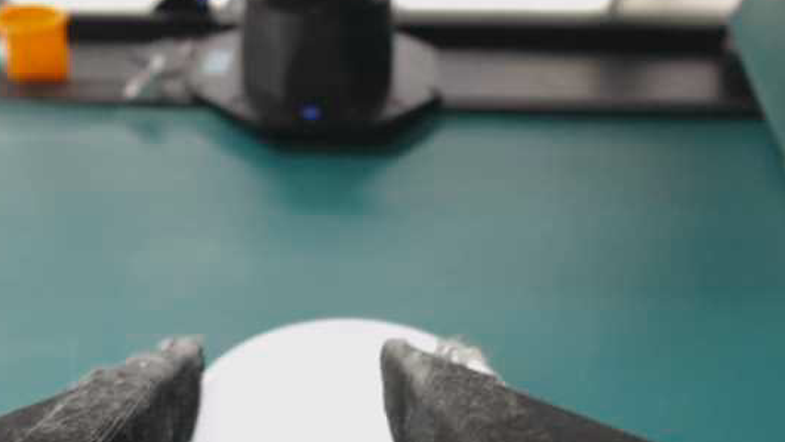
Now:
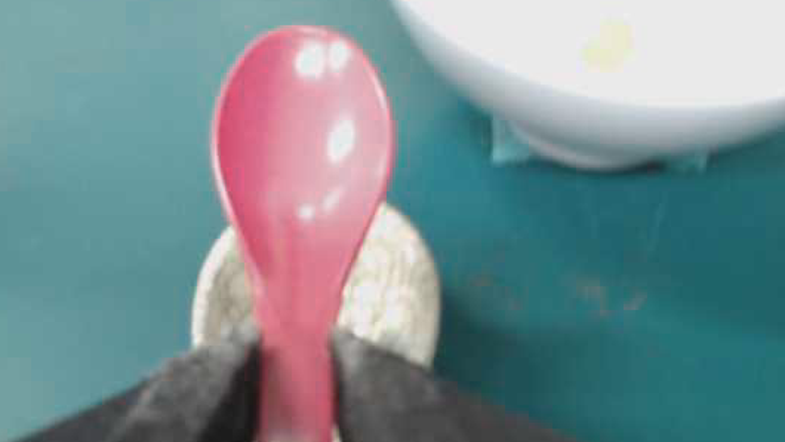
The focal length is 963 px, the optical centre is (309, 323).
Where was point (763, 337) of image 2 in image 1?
out of view
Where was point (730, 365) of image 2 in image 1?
out of view
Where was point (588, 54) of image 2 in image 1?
out of view
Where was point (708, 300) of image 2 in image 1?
out of view
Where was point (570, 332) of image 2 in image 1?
out of view
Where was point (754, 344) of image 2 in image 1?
out of view
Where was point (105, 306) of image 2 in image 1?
out of view
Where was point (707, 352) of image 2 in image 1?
out of view
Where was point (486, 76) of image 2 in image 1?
out of view
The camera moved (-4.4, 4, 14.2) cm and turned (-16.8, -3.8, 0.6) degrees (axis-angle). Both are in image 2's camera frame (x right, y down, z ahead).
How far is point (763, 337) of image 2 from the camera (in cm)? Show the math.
Match in image 1: out of view, so can't triangulate
Depth ≈ 26.7 cm
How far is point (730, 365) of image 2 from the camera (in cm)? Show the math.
Match in image 1: out of view, so can't triangulate
Depth ≈ 26.3 cm
